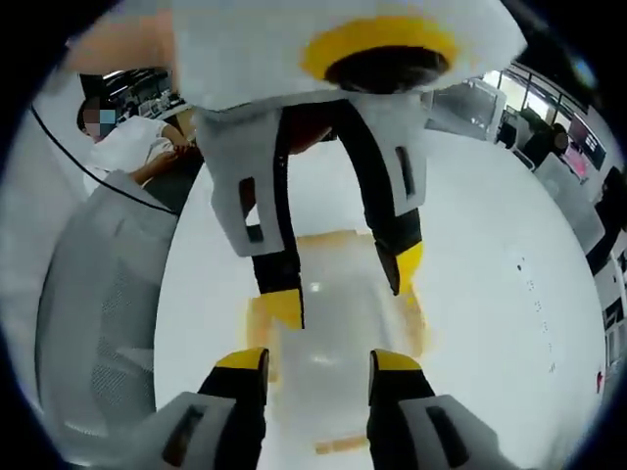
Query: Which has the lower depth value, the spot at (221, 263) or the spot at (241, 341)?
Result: spot at (241, 341)
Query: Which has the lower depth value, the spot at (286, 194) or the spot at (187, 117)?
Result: spot at (286, 194)
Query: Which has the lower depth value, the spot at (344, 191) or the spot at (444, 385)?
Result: spot at (444, 385)
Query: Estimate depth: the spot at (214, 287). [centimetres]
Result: 24.7
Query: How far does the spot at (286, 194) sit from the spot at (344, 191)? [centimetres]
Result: 26.2
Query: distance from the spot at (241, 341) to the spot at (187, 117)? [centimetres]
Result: 194.4
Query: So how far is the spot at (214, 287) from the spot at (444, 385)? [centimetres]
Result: 31.0
